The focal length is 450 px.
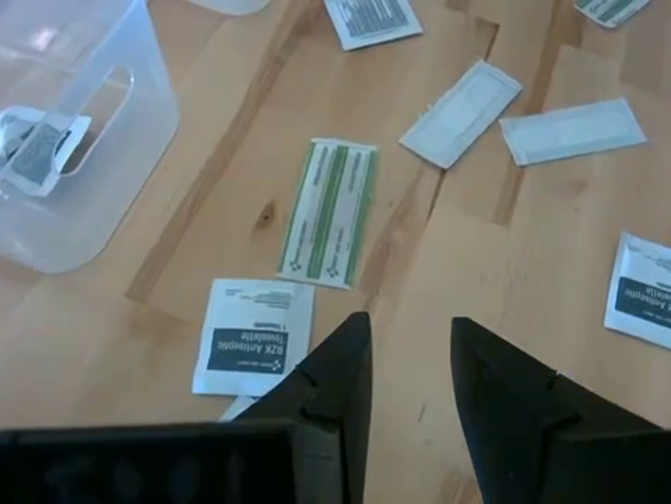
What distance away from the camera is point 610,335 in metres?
0.219

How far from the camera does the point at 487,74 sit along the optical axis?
0.289 meters

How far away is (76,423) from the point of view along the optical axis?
0.214 metres

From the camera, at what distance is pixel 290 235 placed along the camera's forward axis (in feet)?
0.811

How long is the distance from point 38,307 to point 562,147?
30.1cm

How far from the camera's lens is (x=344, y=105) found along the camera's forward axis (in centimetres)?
28.2

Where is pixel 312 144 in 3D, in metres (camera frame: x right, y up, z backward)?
(-0.013, 0.063, -0.271)

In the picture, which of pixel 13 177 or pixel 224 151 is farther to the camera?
pixel 224 151

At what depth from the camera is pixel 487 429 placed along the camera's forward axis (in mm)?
80

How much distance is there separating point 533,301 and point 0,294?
0.886 ft

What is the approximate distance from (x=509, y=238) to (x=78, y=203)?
0.222 metres

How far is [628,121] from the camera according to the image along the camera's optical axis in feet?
0.894

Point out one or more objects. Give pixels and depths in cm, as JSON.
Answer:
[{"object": "strips", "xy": [332, 210], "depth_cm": 25.2}, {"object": "square packet", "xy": [253, 336], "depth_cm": 22.5}, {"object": "packets", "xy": [654, 293], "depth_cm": 22.6}]

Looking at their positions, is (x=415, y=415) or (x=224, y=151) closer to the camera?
(x=415, y=415)

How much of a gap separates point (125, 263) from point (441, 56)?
230 millimetres

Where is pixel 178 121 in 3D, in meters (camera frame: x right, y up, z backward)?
(-0.092, 0.077, -0.277)

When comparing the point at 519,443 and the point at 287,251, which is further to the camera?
the point at 287,251

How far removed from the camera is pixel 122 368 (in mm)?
222
